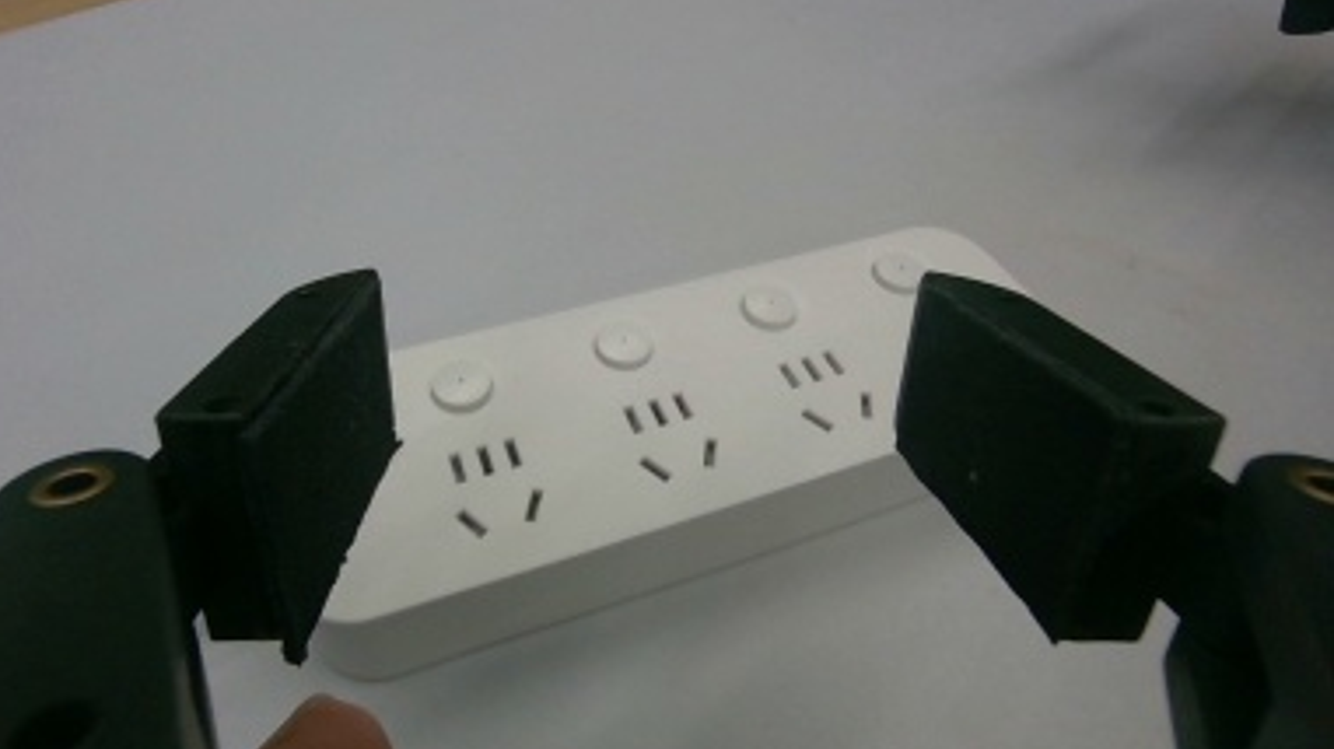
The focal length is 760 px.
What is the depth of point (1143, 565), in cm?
7.6
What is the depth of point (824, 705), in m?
0.169
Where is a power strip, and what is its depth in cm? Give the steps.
Position in the image: (645, 432)
Opposite edges: (611, 303), (701, 572)
Size in the image = sqrt((701 - 611)^2 + (572 - 303)^2) = 284 px
Real size ≈ 7.3 cm
Distance from the camera = focal length * real size / size in the image = 760 * 7.3 / 284 = 19.5 cm
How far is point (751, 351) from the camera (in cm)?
19.6
